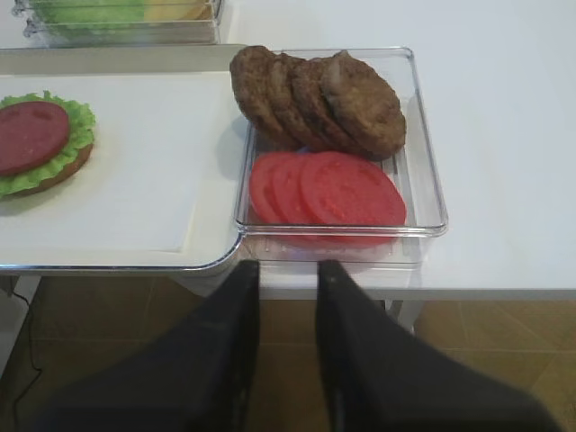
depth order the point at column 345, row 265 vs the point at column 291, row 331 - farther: The point at column 291, row 331.
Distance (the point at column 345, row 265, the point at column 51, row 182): 24 cm.
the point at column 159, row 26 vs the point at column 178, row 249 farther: The point at column 159, row 26.
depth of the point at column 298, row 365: 110 cm.
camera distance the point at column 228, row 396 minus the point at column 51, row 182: -29 cm.
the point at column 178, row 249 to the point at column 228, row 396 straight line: 27 cm.
